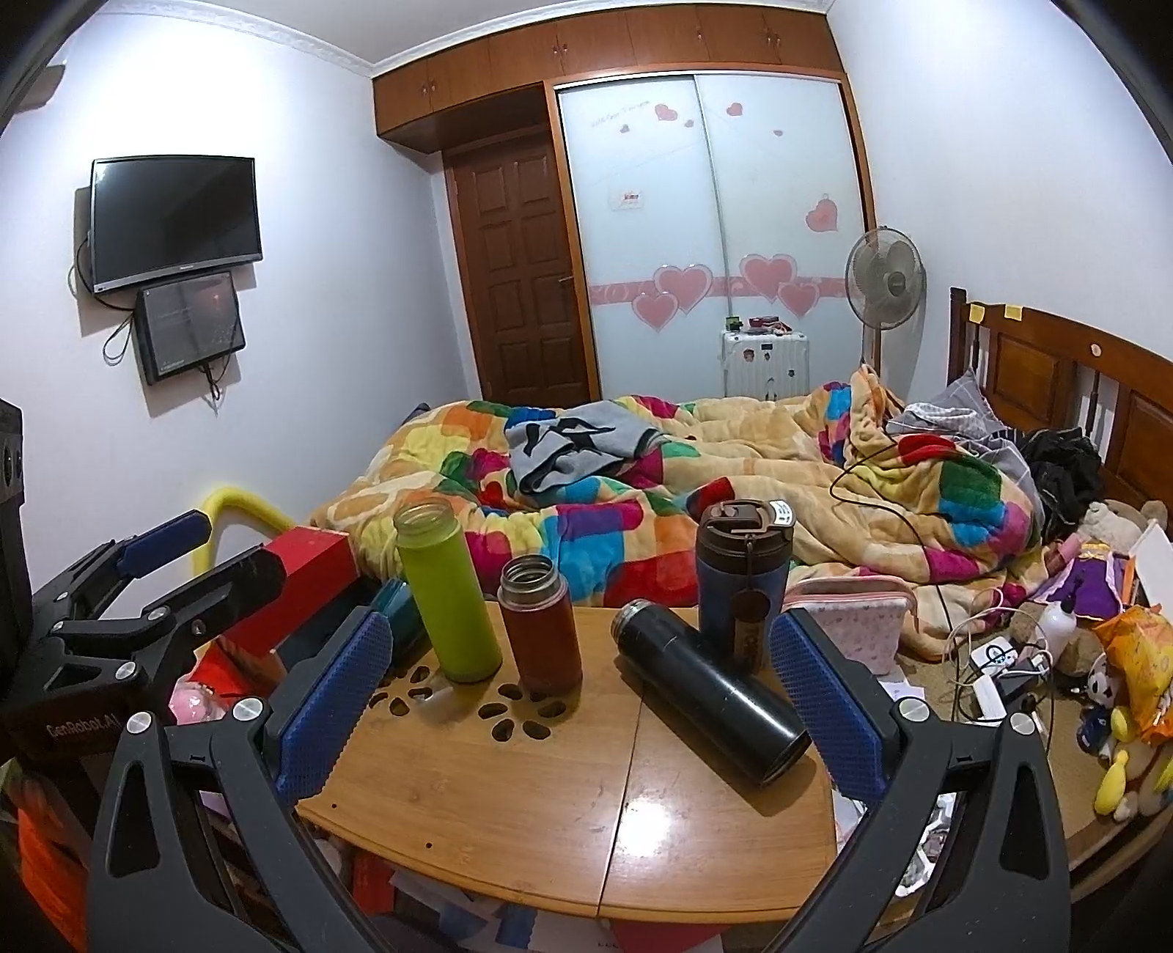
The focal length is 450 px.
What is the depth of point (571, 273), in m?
2.621
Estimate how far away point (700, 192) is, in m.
1.797
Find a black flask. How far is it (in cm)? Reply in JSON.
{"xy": [707, 688], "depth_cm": 31.6}
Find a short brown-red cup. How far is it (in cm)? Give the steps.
Position in the image: (538, 623)
Endpoints: (508, 638), (574, 621)
Apparent size = sqrt((574 - 508)**2 + (638 - 621)**2) = 68 px
Real size ~ 5.8 cm
Depth = focal length * real size / apparent size = 450 * 5.8 / 68 = 38.4 cm
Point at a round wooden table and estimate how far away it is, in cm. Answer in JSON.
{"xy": [512, 798], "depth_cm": 29.0}
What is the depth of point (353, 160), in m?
1.686
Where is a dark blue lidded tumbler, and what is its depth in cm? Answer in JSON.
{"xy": [742, 578], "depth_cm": 32.9}
